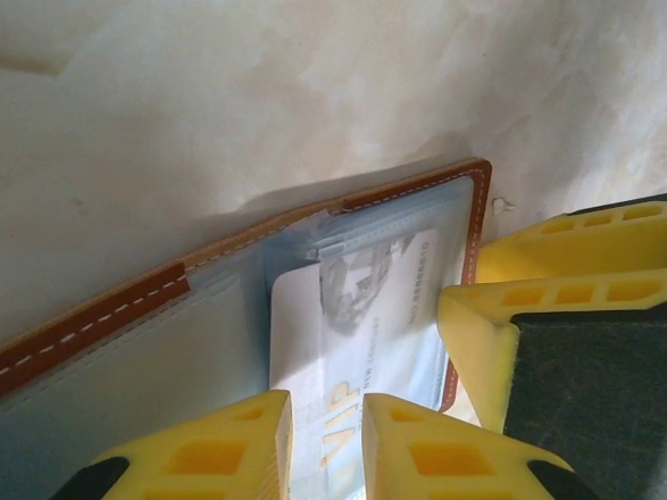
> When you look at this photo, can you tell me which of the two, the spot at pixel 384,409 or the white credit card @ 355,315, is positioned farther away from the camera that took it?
Farther: the white credit card @ 355,315
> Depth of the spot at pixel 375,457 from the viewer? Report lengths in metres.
It's about 0.075 metres away.
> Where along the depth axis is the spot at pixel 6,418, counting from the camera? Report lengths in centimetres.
Depth: 7.5 centimetres.
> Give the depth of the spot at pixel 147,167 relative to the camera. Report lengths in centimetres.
About 7.8 centimetres.
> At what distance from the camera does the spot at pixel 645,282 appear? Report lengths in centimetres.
Estimated at 10.0 centimetres.
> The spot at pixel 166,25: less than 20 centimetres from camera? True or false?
true
